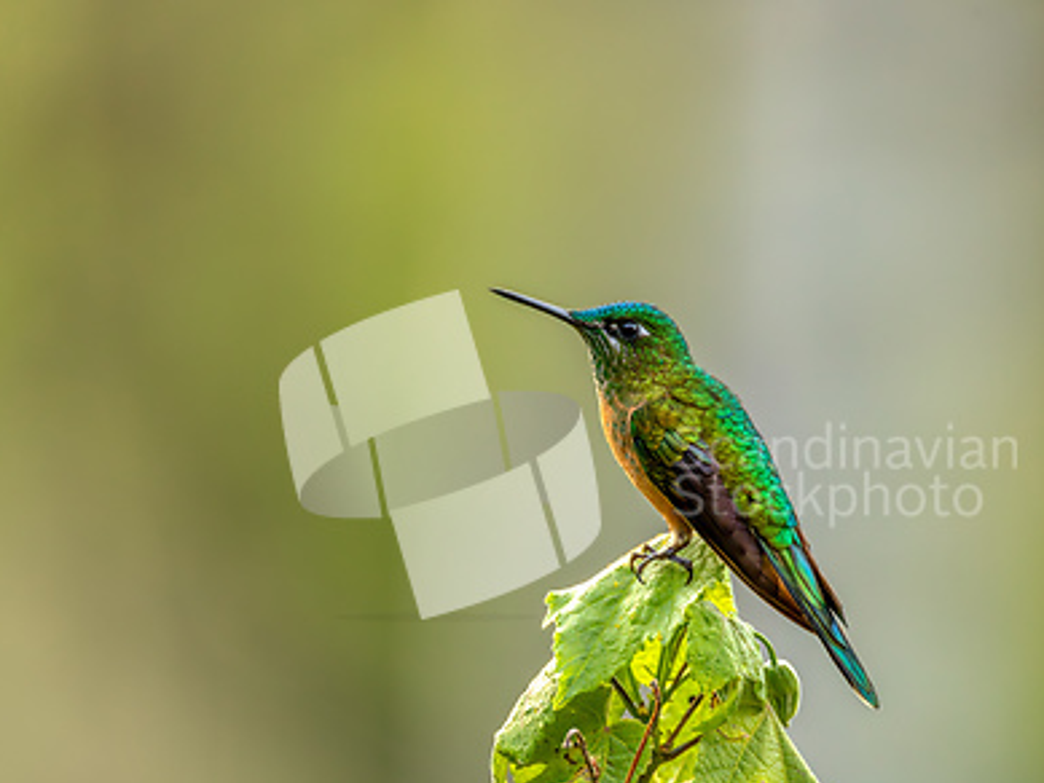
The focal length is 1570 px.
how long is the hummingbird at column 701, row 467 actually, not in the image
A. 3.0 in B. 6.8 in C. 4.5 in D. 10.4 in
C

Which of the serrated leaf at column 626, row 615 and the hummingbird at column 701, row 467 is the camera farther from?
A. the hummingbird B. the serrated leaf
A

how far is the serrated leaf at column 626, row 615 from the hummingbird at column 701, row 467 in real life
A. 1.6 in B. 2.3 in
B

